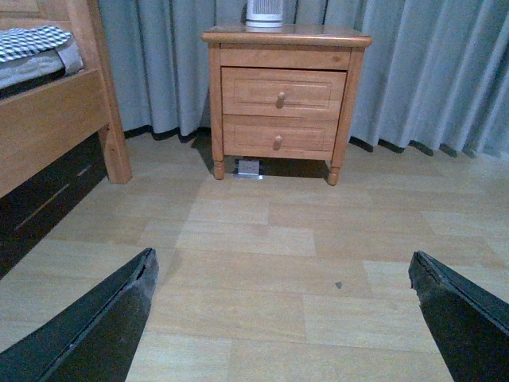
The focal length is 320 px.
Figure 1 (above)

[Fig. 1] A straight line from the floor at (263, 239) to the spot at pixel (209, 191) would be 31.6 cm long.
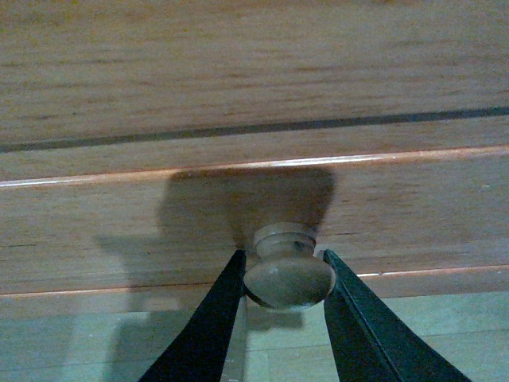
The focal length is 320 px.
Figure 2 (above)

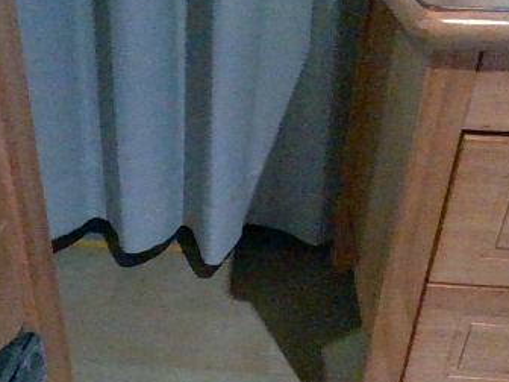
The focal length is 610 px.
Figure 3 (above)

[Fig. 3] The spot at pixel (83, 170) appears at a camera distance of 92.9 cm.
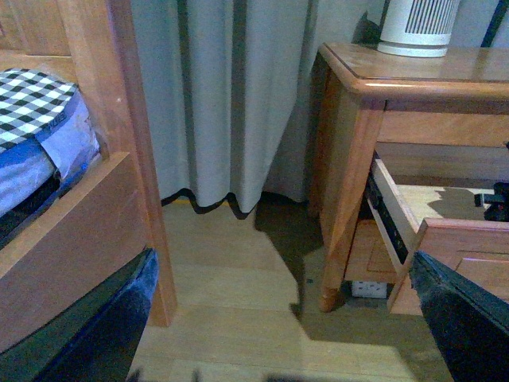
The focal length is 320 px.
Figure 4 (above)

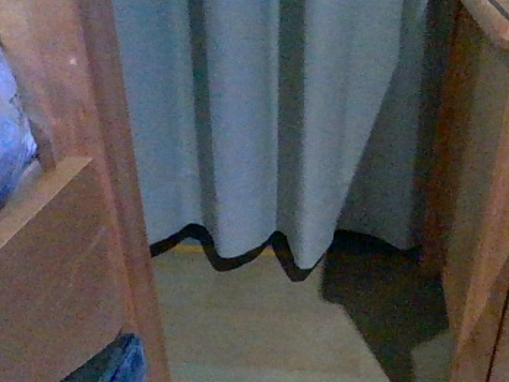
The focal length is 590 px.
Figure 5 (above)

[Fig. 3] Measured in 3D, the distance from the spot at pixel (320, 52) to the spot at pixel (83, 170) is 39.5 cm.
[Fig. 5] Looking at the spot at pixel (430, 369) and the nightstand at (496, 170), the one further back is the spot at pixel (430, 369).
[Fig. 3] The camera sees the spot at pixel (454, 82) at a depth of 47.7 cm.
